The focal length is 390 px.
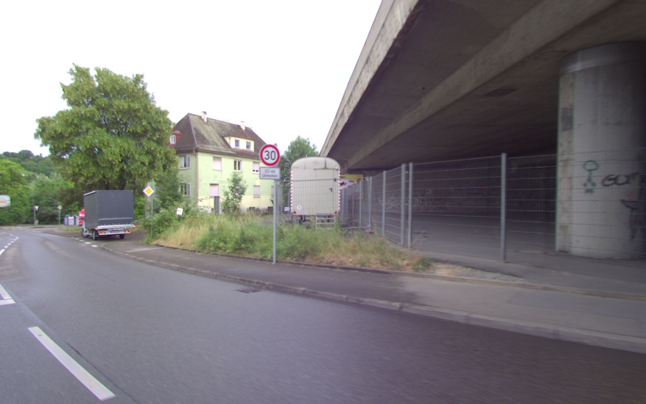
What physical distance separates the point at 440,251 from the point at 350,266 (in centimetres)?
214

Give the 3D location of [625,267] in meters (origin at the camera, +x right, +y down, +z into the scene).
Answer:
(5.41, 1.14, 7.48)

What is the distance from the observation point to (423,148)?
87.5ft

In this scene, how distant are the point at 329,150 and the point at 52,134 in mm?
21159

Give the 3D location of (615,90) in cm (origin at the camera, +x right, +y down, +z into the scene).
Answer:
(588, -217, 841)

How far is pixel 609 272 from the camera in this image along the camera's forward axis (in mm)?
6944

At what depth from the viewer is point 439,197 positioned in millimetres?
40311

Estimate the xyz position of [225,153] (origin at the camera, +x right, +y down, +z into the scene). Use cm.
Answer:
(-1088, -525, 4332)

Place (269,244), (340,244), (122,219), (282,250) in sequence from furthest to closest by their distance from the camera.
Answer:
(122,219) > (269,244) > (282,250) > (340,244)

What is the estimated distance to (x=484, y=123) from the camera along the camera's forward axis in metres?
17.8

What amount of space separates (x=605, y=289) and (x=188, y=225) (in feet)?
52.9

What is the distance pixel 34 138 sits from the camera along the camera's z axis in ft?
99.3

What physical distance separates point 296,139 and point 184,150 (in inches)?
639

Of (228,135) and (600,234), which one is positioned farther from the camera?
(228,135)

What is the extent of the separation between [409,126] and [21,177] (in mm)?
70017

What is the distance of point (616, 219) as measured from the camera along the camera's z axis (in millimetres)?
8402

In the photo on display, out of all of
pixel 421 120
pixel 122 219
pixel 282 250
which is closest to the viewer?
pixel 282 250

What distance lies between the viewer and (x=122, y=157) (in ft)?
114

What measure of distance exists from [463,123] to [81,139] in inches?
1058

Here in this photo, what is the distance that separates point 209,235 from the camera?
14064mm

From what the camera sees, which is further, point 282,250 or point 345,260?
point 282,250

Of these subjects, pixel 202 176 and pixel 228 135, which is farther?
pixel 228 135

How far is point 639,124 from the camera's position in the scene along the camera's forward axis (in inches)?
327
